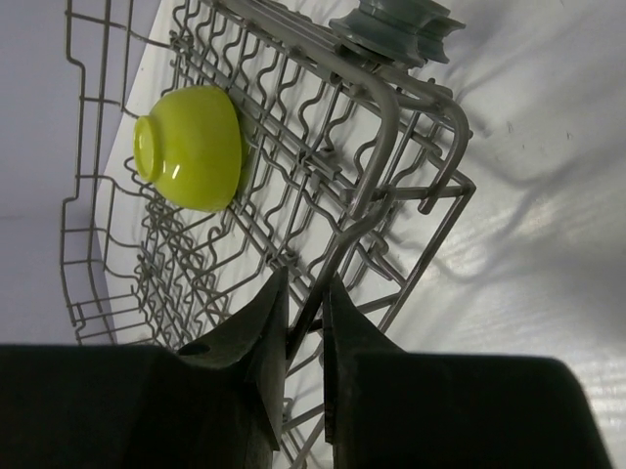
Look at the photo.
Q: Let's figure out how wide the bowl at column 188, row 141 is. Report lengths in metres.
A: Somewhere near 0.09 metres.
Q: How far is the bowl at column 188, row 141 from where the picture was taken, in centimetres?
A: Close to 28 centimetres.
